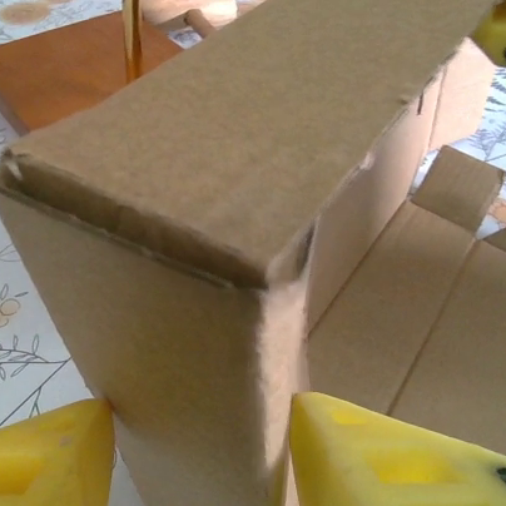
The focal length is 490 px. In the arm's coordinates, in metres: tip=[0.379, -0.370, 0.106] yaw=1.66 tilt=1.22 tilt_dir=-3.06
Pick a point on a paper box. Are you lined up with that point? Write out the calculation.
Paper box: pixel (191, 218)
Spot straight below the gripper: (202, 419)
Offset right in the image ≈ -0.003 m
Offset up in the image ≈ -0.002 m
Image right, in the arm's axes = (cos(yaw), sin(yaw)) = (cos(1.66), sin(1.66)) = (-0.089, 0.996)
Image up, in the arm's axes = (-sin(yaw), cos(yaw)) = (-0.996, -0.089)
Move = offset right · image right + offset up · image up = -0.003 · (-0.089, 0.996) + (-0.002) · (-0.996, -0.089) = (0.002, -0.003) m
Goal = tip + move = (0.379, -0.370) + (0.002, -0.003) = (0.381, -0.373) m
Distance to move = √(0.002² + (-0.003)²) = 0.004 m
Lined up (within 0.02 m)? 0.004 < 0.02, so yes
